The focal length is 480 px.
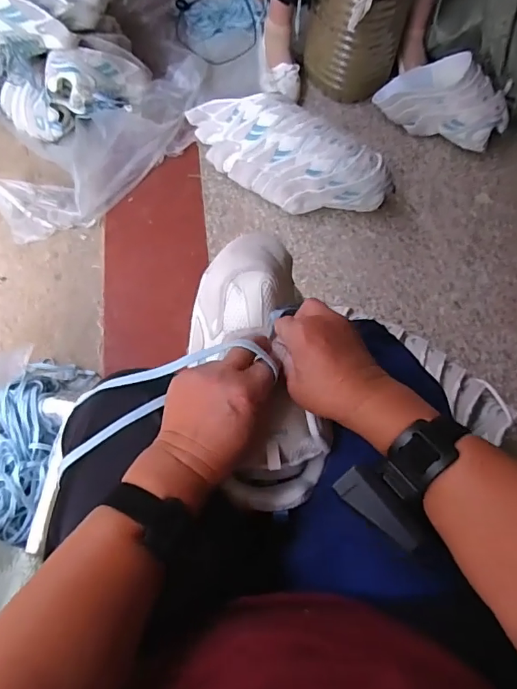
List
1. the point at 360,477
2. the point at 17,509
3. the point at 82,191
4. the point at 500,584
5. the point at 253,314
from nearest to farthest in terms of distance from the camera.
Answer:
the point at 500,584 → the point at 360,477 → the point at 253,314 → the point at 17,509 → the point at 82,191

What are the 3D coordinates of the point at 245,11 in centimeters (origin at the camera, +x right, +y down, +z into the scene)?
(-3.3, -84.8, 124.9)

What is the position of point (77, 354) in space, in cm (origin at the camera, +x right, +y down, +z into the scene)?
(-35.2, 1.9, 93.6)

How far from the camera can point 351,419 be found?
1.163 feet

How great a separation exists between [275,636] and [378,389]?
0.183 metres

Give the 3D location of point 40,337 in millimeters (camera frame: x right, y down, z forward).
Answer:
(-433, -14, 955)

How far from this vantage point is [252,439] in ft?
1.206

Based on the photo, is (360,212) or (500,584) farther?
(360,212)

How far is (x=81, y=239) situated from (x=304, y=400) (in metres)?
0.813

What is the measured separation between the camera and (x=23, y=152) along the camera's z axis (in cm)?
112.5

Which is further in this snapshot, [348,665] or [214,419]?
[214,419]

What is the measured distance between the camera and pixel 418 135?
1.138 metres

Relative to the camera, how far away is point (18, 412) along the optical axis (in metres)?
0.715

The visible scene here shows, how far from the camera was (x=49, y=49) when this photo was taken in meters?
0.982

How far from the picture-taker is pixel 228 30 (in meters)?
1.249

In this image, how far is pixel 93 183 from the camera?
3.356 ft

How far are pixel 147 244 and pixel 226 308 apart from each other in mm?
618

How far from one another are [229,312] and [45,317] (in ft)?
2.175

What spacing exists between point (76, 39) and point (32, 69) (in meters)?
0.116

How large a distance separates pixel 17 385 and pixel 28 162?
0.656 meters

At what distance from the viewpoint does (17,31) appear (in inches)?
38.03

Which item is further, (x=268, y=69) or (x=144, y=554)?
(x=268, y=69)

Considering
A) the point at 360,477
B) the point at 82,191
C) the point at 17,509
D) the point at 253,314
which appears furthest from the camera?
the point at 82,191
